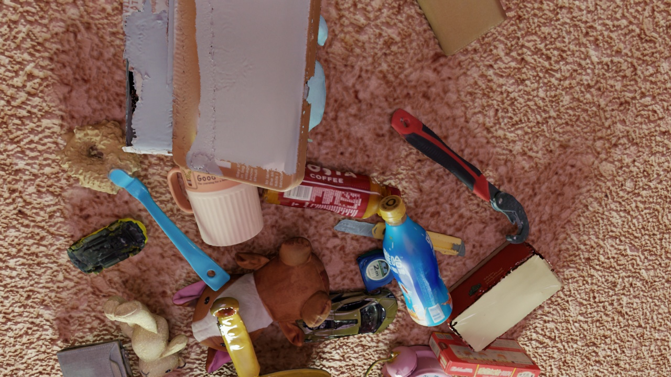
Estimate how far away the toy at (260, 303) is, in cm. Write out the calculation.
Opposite edges: (173, 304), (321, 260)
Physical size ~ 19.8 cm
Size in pixels = sqrt((321 - 173)**2 + (304 - 260)**2) = 154 px
Focal length ~ 480 px
Distance = focal length * physical size / size in pixels = 480 * 19.8 / 154 = 61.7 cm
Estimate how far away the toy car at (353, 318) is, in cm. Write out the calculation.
Opposite edges: (297, 322), (397, 306)
Physical size ~ 14.6 cm
Size in pixels = sqrt((397 - 297)**2 + (322 - 306)**2) = 101 px
Distance = focal length * physical size / size in pixels = 480 * 14.6 / 101 = 69.4 cm
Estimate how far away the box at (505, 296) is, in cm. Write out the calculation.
Opposite edges: (451, 329), (543, 257)
Physical size ~ 17.2 cm
Size in pixels = sqrt((543 - 451)**2 + (329 - 257)**2) = 117 px
Distance = focal length * physical size / size in pixels = 480 * 17.2 / 117 = 70.6 cm
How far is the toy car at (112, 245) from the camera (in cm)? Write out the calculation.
Opposite edges: (73, 263), (145, 227)
Physical size ~ 10.2 cm
Size in pixels = sqrt((145 - 73)**2 + (263 - 227)**2) = 80 px
Distance = focal length * physical size / size in pixels = 480 * 10.2 / 80 = 61.2 cm
